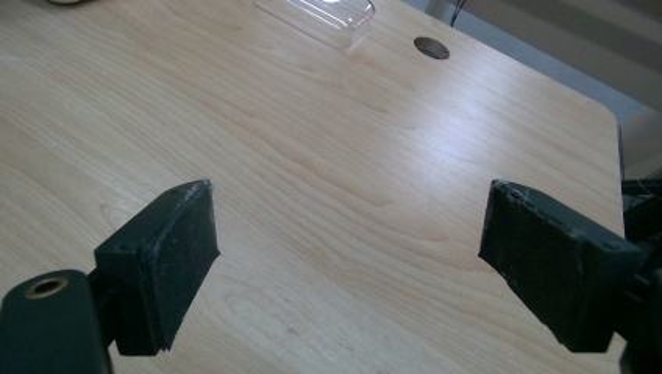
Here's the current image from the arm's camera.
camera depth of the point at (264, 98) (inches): 11.2
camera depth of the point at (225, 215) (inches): 8.4
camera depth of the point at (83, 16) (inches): 11.9
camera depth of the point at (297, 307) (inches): 7.4
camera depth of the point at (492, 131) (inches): 12.8
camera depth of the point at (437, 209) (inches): 10.0
